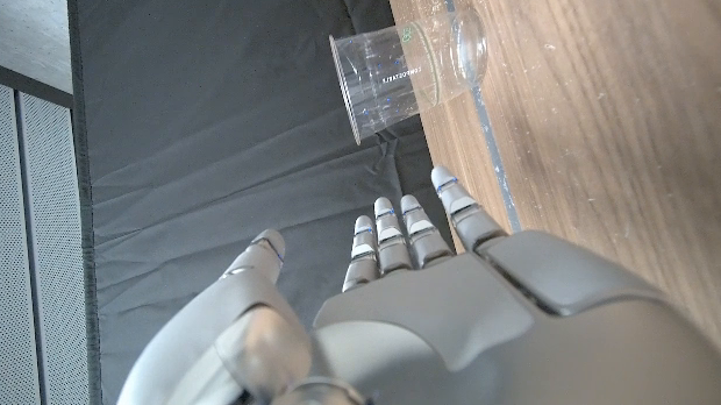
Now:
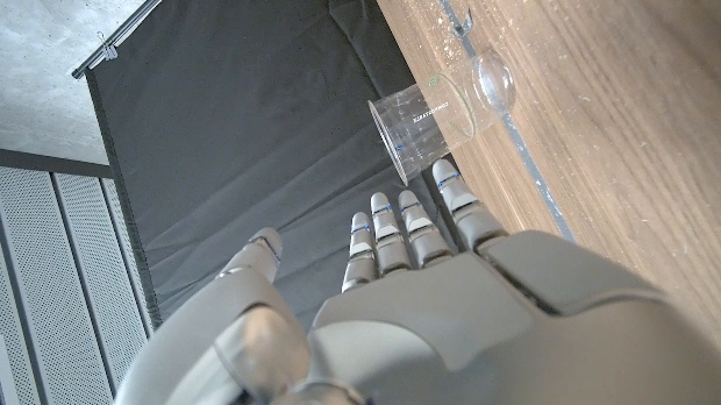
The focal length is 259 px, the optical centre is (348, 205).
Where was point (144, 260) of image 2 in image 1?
[89, 196]
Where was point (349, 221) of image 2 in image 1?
[313, 197]
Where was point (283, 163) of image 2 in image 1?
[256, 123]
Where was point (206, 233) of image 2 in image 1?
[161, 180]
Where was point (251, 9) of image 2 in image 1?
out of view
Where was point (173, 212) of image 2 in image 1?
[131, 151]
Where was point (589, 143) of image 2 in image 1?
[547, 107]
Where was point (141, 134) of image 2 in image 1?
[113, 63]
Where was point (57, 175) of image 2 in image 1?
[22, 94]
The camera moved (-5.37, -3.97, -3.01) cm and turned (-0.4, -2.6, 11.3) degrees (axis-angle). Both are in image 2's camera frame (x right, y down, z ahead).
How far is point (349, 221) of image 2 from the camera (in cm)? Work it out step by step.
In image 1: (313, 197)
Lens distortion: small
With the camera's turn undone = (313, 197) rotated by (0.4, 2.6, -11.3) degrees = (324, 201)
Shift in x = 324 - 349 = -25 px
Pixels from centre = 324 - 348 = -24 px
Depth = (focal length * move right - pixels from centre * move ahead) / shift = (259 * (-5.37) - (-24) * (-3.01)) / (-25) = (-1390.83 - 72.24) / (-25) = -1463.07 / (-25) = 58.5 cm
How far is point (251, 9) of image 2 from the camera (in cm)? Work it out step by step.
In image 1: out of view, so can't triangulate
Depth: about 69.8 cm
